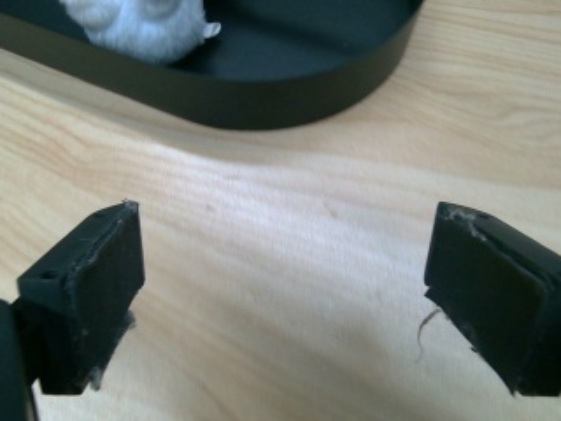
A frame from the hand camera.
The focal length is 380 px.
**Question:** Find the distance between point (200, 65) and the camera. No need to be exact.
**Answer:** 18 cm

**Question:** camera to point (167, 90) distance pls
No need to be exact.
**Answer:** 15 cm

**Question:** In three-dimensional space, how far apart are point (461, 390) and point (449, 49)? No need to be exact.
**Answer:** 15 cm

**Question:** How far back from the lens is point (113, 372)? No need to be exact.
**Answer:** 12 cm

**Question:** camera to point (379, 381) distance pls
No need to be exact.
**Answer:** 12 cm

**Question:** Judging from the image, how far is point (379, 381) from point (113, 372)? No need to be exact.
**Answer:** 9 cm

